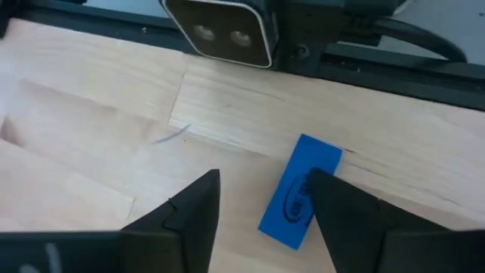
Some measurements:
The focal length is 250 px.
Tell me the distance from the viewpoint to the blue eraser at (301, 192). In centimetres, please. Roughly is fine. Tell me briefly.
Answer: About 12 cm.
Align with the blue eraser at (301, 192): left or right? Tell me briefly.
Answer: Right, as far as I can tell.
